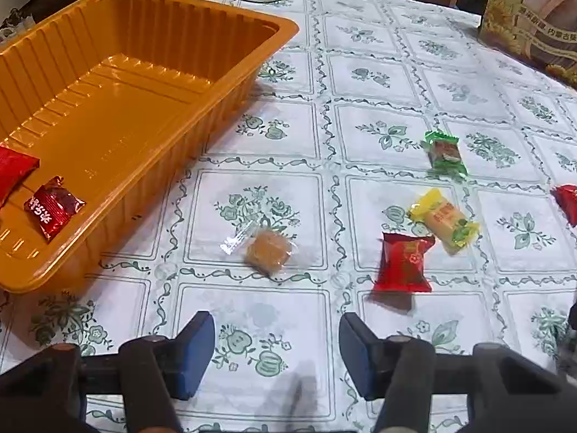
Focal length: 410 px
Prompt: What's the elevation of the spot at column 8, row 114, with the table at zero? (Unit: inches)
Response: Its height is 0.8 inches.

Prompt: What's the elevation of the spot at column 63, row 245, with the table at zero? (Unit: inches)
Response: Its height is 2.7 inches.

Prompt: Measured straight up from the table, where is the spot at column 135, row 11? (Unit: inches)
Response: Its height is 2.0 inches.

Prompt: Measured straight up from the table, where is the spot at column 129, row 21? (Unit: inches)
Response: It's 1.5 inches up.

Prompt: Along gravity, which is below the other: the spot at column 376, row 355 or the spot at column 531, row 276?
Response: The spot at column 531, row 276 is lower.

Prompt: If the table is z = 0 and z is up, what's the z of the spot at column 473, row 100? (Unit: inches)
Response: It's 0.0 inches up.

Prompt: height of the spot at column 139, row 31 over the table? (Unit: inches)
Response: Its height is 1.2 inches.

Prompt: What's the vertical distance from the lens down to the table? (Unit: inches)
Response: The camera is at 8.0 inches.

